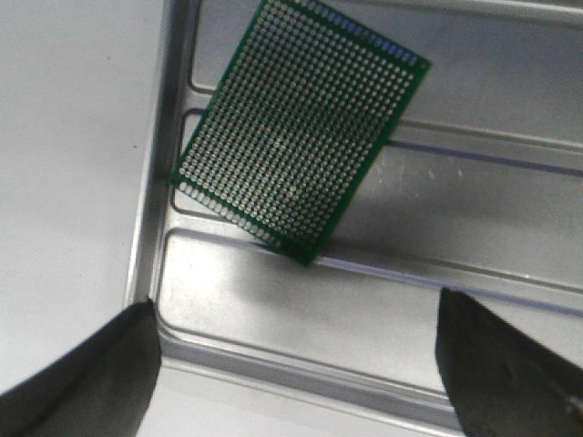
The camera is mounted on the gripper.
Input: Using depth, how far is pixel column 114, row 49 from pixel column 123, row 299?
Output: 95 mm.
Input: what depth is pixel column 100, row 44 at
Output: 169 mm.
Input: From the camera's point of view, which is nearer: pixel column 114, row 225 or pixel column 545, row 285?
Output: Pixel column 545, row 285.
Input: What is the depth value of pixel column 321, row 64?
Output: 154 mm.
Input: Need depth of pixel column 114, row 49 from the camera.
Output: 169 mm.
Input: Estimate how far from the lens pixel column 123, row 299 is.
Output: 175 mm.
